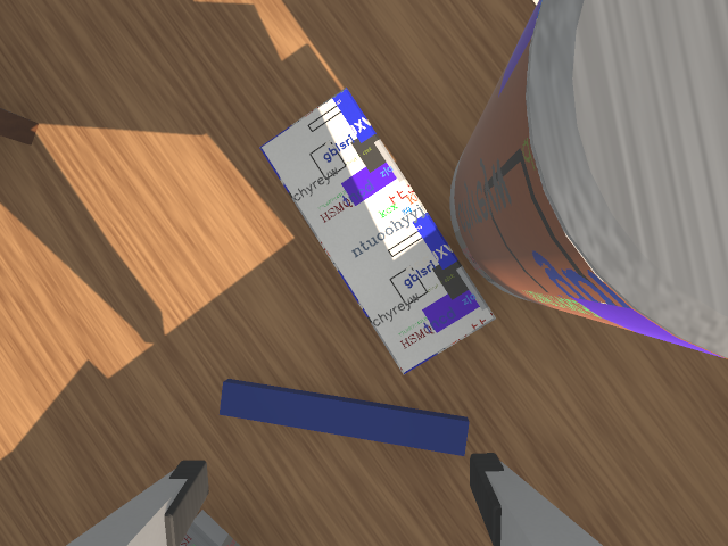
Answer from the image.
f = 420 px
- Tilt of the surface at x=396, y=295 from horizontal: 0°
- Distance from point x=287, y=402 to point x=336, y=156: 94 millimetres
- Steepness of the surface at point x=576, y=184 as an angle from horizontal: 45°
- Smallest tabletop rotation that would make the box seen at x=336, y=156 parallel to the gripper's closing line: 59°
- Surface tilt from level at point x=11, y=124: 90°
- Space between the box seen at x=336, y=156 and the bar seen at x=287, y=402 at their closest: 17 millimetres
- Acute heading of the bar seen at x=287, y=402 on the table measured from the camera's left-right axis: 7°
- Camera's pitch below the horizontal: 84°
